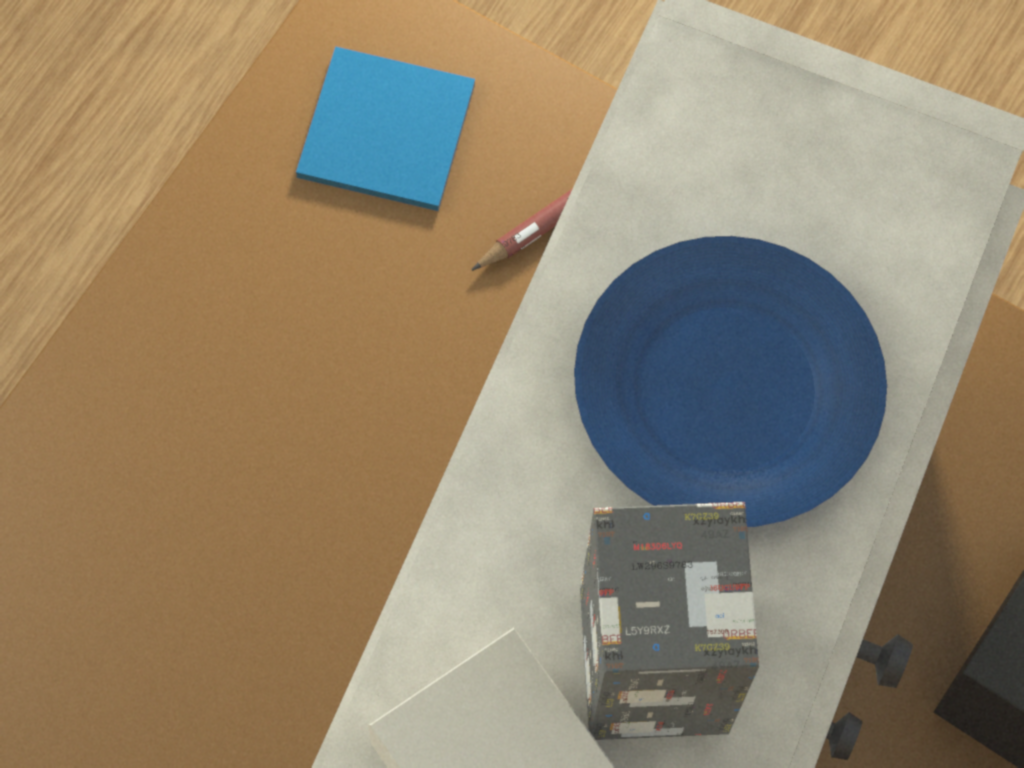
Query: Distance of the spot at column 841, row 605 from the lens, in cm?
Result: Estimated at 117 centimetres.
Query: Which one is closer to the lens, the box seen at column 667, row 620 or the tile seen at column 386, row 128, in this image?
Result: The box is nearer the lens.
Query: Which of these is closer to the viewer: the spot at column 500, row 16 or the plate seen at column 731, row 378?
Result: It looks like the plate seen at column 731, row 378 is nearer.
Query: Given the spot at column 877, row 112 and the spot at column 323, row 169, return the one closer to the camera.
Result: The spot at column 877, row 112, I think.
Query: Would you say the spot at column 530, row 497 lies more than 200 centimetres from where the camera is? True or false?
Result: False
Query: what depth is the spot at column 335, row 53 at
In cm, please.
Result: I'd say 165 centimetres.
Query: Please estimate how far the plate seen at column 731, row 378 lies from the box seen at column 667, row 620. In cm, please.
Result: 20 centimetres
Query: In this picture, how far from the camera is the spot at column 249, row 60, in cm?
Result: Its depth is about 246 centimetres.
